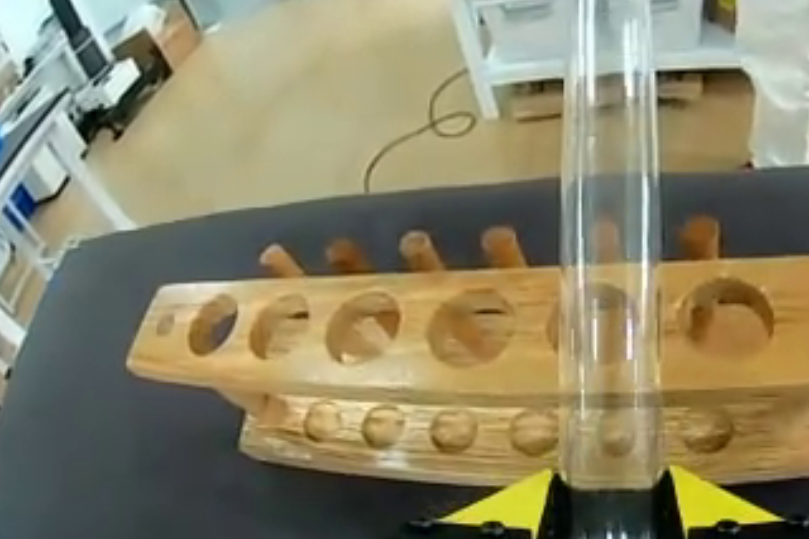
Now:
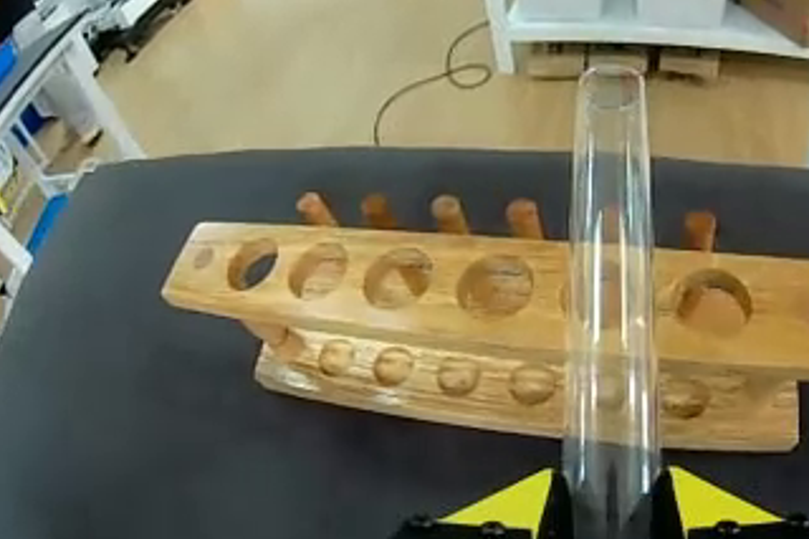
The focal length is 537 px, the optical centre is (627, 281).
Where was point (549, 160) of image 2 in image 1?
[533, 189]
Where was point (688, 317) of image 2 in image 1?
[702, 339]
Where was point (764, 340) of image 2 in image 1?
[791, 353]
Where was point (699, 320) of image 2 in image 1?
[714, 341]
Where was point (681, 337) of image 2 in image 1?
[696, 364]
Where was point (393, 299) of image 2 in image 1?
[366, 352]
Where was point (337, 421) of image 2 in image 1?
[332, 489]
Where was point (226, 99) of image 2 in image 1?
[215, 171]
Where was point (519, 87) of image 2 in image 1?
[505, 131]
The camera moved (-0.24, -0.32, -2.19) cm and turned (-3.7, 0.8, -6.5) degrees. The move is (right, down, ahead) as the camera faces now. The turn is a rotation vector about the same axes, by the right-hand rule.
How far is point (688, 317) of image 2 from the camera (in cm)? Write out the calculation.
In image 1: (702, 339)
Lens distortion: small
Corrected for the turn = (702, 339) rotated by (3.7, -0.8, 6.5) degrees = (689, 312)
Disparity in y = 312 − 317 = -5 px, too small to triangulate
Depth by eye ≈ 14.3 cm
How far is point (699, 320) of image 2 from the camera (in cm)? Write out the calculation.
In image 1: (714, 341)
Lens distortion: small
Corrected for the turn = (714, 341) rotated by (3.7, -0.8, 6.5) degrees = (701, 315)
Disparity in y = 315 − 320 = -5 px, too small to triangulate
Depth by eye ≈ 14.4 cm
